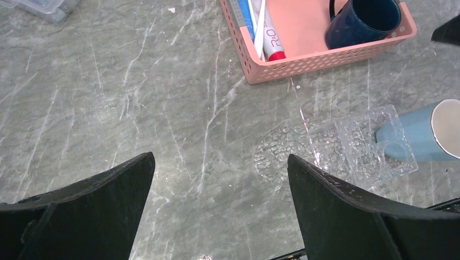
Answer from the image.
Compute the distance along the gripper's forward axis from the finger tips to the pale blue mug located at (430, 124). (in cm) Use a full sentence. The approach-axis offset between the TCP and the pale blue mug located at (430, 124) is 12.0 centimeters.
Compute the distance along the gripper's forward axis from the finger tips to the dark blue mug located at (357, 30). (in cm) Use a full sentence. The approach-axis offset between the TCP and the dark blue mug located at (357, 30) is 28.0 centimeters.
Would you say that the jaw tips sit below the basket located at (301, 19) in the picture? Yes.
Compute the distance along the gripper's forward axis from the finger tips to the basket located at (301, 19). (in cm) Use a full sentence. The approach-axis offset between the TCP and the basket located at (301, 19) is 36.9 centimeters.
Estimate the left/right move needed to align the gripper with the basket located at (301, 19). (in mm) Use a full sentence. In the left-right direction, the basket located at (301, 19) is displaced from the claw by 140 millimeters right.
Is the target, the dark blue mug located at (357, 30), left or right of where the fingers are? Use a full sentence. The dark blue mug located at (357, 30) lies to the gripper's right.
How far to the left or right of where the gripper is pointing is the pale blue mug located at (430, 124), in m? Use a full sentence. The off-center distance of the pale blue mug located at (430, 124) from the gripper centerline is 0.268 meters right.
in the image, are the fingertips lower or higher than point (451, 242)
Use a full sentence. The fingertips are higher in the image.
